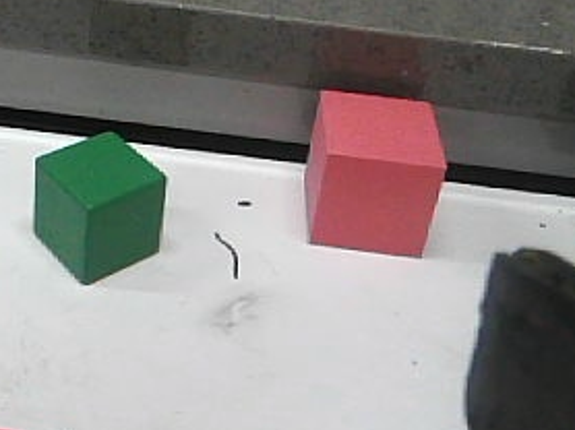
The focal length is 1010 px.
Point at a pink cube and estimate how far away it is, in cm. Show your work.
Location: (375, 174)
Edges: (365, 248), (386, 98)
Size in the image = √((386 − 365)² + (248 − 98)²) = 151 px
Physical size ≈ 8.1 cm
Distance from the camera = focal length × physical size / size in the image = 1010 × 8.1 / 151 = 54.2 cm
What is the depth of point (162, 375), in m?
0.457
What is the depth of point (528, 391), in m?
0.093
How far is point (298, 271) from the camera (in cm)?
52.2
